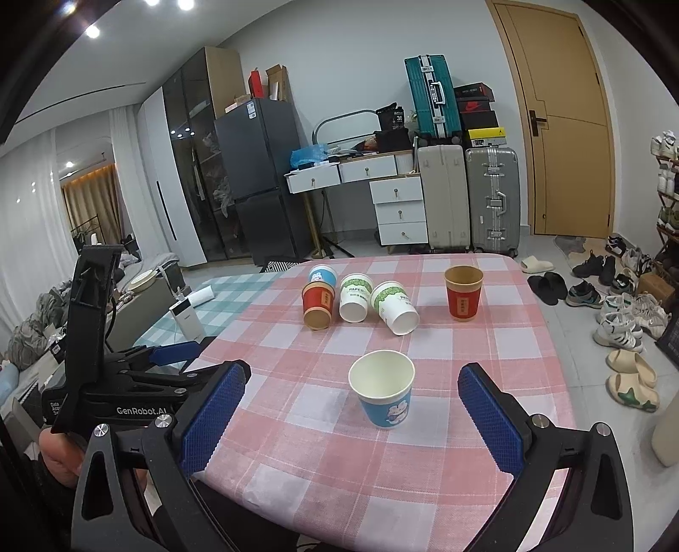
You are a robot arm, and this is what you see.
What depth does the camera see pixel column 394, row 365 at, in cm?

about 30.2 cm

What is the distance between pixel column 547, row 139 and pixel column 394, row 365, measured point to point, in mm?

about 2331 mm

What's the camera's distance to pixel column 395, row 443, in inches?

about 11.0 in

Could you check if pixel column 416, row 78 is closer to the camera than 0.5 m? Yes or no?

no

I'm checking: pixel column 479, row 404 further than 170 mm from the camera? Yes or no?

no

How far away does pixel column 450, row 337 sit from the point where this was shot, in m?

about 0.424 m

